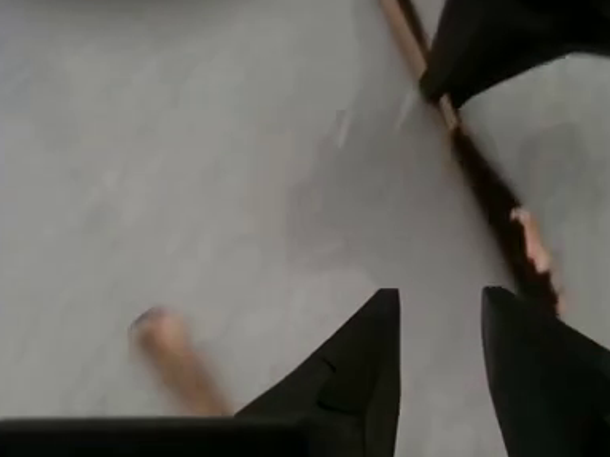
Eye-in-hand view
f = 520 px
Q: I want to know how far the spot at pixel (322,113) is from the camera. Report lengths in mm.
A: 211 mm.
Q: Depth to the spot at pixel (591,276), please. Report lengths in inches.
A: 7.3 in.
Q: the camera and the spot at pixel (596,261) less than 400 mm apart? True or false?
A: True.
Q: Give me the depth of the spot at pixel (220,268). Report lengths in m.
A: 0.174 m.
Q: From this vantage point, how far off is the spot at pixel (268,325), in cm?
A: 16.6 cm.
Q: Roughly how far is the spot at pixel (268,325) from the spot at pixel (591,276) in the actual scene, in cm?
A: 12.4 cm.
